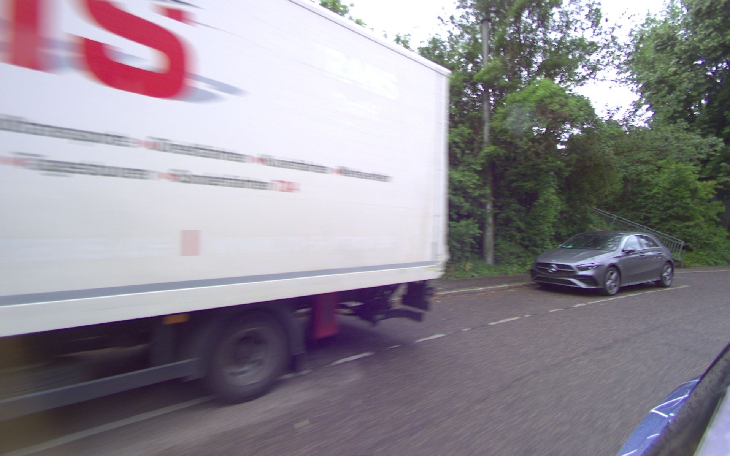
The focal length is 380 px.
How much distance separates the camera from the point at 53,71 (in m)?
2.16

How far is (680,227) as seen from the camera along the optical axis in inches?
701

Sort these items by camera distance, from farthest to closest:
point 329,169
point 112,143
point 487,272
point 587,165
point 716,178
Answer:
point 716,178 > point 587,165 > point 487,272 > point 329,169 > point 112,143

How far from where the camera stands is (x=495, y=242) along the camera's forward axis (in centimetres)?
1291

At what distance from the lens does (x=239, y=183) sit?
9.42ft

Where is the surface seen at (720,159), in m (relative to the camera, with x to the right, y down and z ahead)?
(17.93, -3.09, 18.77)

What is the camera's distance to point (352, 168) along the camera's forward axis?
12.0ft

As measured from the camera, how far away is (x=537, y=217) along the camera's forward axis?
1377 cm

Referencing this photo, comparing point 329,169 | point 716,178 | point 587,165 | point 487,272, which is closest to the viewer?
point 329,169

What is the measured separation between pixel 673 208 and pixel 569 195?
8121 mm

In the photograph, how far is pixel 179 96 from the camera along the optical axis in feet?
8.58

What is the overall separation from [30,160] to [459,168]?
1132 cm

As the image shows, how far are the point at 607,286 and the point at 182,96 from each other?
924 cm

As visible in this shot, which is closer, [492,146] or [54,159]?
[54,159]

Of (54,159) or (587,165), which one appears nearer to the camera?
(54,159)

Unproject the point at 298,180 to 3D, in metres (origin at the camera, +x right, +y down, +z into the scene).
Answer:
(-0.53, -0.36, 3.27)

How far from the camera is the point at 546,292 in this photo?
28.6 feet

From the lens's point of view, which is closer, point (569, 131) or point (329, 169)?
point (329, 169)

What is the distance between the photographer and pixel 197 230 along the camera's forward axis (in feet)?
8.84

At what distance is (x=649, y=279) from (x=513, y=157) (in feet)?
23.2

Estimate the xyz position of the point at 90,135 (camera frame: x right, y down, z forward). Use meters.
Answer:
(-1.59, -0.50, 2.23)

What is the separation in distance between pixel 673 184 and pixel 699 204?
52.1 inches

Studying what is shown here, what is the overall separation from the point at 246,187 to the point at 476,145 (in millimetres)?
11849
